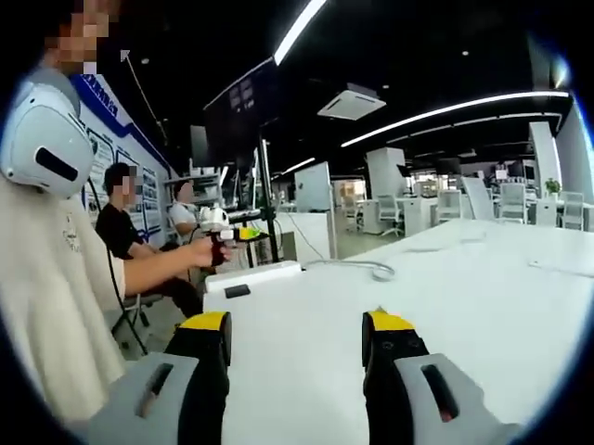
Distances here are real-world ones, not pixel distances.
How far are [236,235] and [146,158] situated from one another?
3.68 metres

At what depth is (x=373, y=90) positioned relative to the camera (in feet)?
8.44

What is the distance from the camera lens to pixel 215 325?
86 millimetres

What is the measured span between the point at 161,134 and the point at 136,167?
4.981 ft

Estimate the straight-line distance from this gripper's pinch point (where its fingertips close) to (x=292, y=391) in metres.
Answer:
0.10

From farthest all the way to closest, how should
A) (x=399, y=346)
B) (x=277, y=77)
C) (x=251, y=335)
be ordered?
(x=277, y=77), (x=251, y=335), (x=399, y=346)

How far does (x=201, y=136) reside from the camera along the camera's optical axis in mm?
1214

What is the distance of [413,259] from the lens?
0.42 metres

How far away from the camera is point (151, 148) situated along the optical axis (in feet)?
9.70

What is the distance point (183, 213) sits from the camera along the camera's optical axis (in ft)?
6.43

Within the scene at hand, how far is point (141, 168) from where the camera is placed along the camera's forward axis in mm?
2446

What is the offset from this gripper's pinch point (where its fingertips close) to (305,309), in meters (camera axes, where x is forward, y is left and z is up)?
(0.155, -0.003, -0.074)

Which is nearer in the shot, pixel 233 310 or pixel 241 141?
pixel 233 310

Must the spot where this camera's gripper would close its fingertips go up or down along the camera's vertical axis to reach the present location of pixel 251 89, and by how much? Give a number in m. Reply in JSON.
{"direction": "up", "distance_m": 0.705}

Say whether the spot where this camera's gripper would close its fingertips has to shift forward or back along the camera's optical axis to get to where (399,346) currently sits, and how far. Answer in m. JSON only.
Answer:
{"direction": "back", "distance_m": 0.064}

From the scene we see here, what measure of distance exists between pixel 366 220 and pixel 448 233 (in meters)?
3.79

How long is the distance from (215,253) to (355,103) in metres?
3.33

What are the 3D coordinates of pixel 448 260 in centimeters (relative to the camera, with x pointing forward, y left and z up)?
(35.3, -36.0, -8.4)

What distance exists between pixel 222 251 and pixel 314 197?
7.372 ft

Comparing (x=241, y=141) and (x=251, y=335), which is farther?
(x=241, y=141)

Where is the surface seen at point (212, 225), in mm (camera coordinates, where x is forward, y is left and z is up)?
(483, 222, -1)

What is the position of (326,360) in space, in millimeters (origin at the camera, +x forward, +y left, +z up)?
(168, -31, -142)

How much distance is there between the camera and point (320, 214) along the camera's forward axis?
6.687 feet

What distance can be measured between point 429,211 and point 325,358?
12.515 ft

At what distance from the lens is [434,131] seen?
400.7 centimetres

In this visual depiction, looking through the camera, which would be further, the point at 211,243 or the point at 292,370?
the point at 211,243

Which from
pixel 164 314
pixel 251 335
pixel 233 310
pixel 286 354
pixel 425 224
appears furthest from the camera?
pixel 425 224
